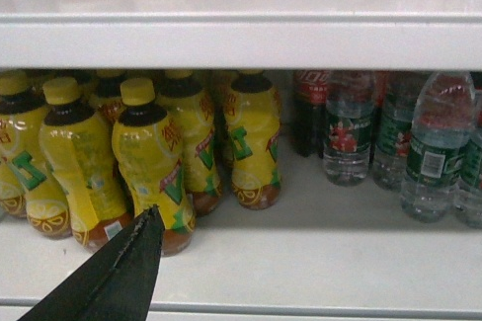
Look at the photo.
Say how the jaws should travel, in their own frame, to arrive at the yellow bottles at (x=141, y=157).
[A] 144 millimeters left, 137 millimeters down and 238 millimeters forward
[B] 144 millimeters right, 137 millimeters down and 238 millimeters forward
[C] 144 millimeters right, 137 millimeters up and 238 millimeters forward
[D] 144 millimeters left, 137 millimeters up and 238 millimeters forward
[A]
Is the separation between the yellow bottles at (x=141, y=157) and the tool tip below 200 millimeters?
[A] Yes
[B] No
[B]
